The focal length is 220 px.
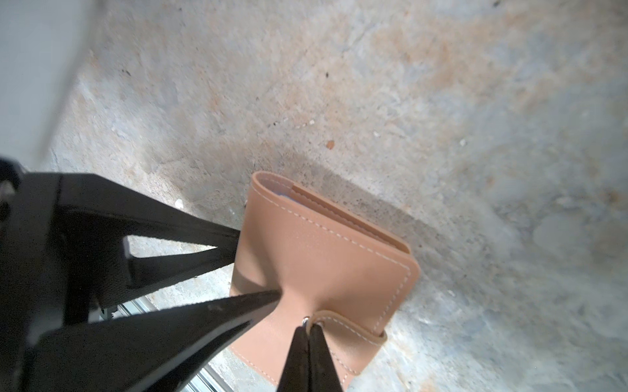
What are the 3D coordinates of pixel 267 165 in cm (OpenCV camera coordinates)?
(-2.4, -1.4, 11.3)

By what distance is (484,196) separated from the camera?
7.8cm

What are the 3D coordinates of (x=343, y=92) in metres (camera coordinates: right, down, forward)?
(0.011, -0.038, 0.091)

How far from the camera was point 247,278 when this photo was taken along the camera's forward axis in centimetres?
10.9

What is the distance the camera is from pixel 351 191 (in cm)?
9.8

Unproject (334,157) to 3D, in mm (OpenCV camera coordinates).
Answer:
(9, -15, 98)

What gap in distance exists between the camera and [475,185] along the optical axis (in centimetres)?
7.9

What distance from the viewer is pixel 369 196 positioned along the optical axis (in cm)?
9.5

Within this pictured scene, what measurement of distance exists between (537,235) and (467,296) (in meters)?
0.031

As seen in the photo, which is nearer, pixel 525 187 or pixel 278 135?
pixel 525 187

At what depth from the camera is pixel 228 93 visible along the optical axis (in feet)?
0.373

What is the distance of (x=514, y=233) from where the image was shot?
0.253ft

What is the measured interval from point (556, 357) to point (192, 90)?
19.3 centimetres

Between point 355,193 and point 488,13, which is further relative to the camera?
point 355,193

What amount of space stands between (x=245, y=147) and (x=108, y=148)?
14.3cm

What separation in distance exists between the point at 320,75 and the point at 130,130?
14.8 centimetres

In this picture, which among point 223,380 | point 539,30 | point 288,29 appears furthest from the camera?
point 223,380

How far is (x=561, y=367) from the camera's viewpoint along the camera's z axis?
0.259 feet

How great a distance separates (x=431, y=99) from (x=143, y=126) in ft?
0.561

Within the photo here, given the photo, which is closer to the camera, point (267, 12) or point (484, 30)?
point (484, 30)

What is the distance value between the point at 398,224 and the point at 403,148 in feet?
0.093

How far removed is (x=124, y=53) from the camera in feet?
0.460

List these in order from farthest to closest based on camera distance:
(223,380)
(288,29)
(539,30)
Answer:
(223,380), (288,29), (539,30)
